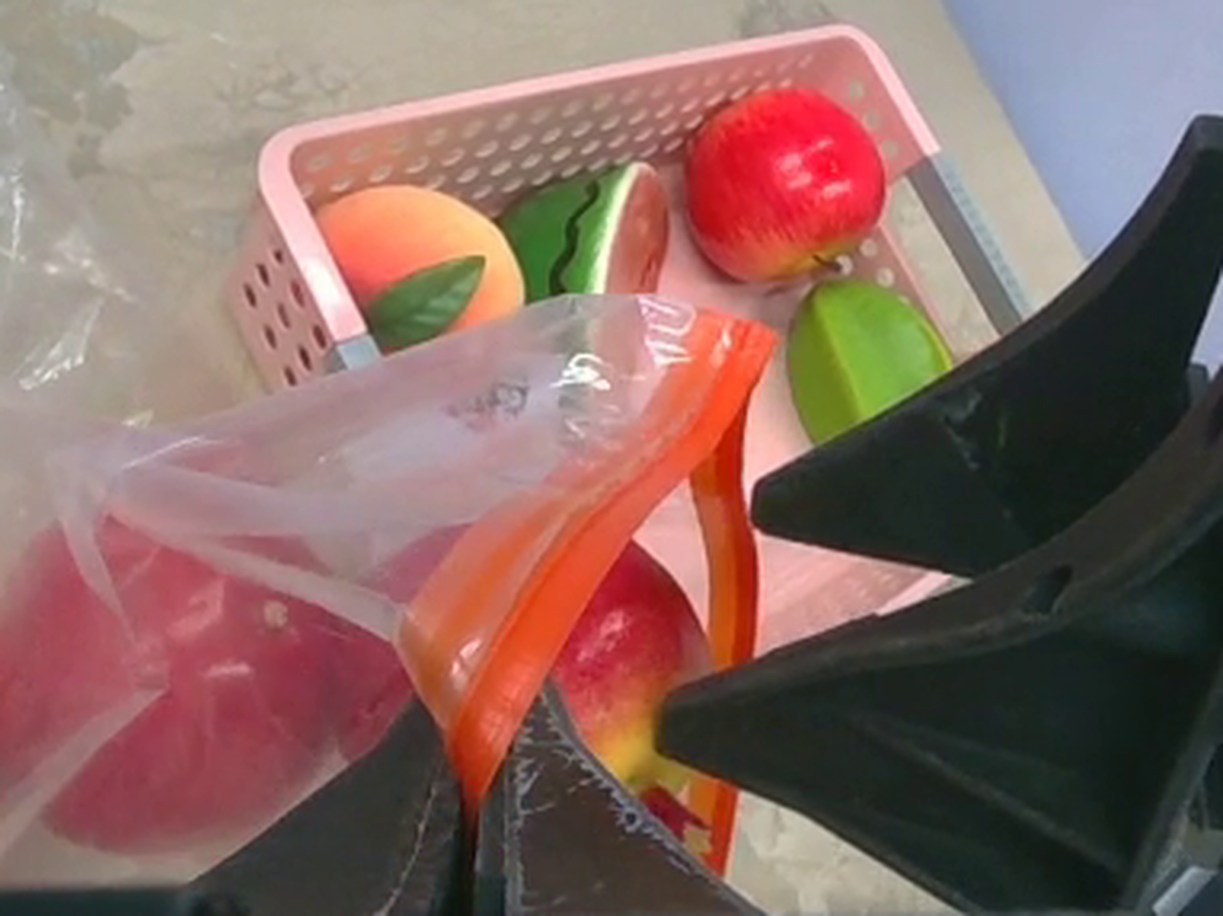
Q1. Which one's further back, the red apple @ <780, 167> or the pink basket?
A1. the red apple

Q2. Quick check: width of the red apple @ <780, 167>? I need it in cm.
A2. approx. 7.7 cm

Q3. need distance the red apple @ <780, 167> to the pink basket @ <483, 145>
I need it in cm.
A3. approx. 13.1 cm

